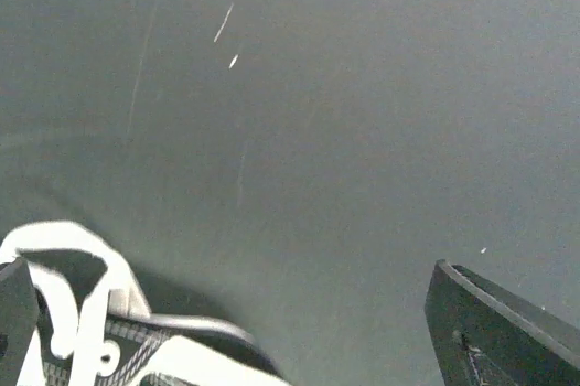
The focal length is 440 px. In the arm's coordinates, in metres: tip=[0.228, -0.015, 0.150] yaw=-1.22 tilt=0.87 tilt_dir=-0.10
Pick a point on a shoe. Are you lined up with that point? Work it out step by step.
Shoe: pixel (108, 347)
Spot straight below the gripper: (105, 281)
Offset right in the image ≈ -0.004 m
Offset up in the image ≈ -0.025 m
Image right, in the arm's axes = (cos(yaw), sin(yaw)) = (cos(-1.22), sin(-1.22)) = (0.344, -0.939)
Image up, in the arm's axes = (-sin(yaw), cos(yaw)) = (0.939, 0.344)
Move = offset right * image right + offset up * image up = -0.004 * (0.344, -0.939) + (-0.025) * (0.939, 0.344) = (-0.025, -0.005) m
Target = tip + move = (0.228, -0.015) + (-0.025, -0.005) = (0.203, -0.020) m
Length of the move = sqrt((-0.025)^2 + (-0.005)^2) = 0.025 m
Lined up (within 0.02 m)? 0.025 >= 0.02, so no
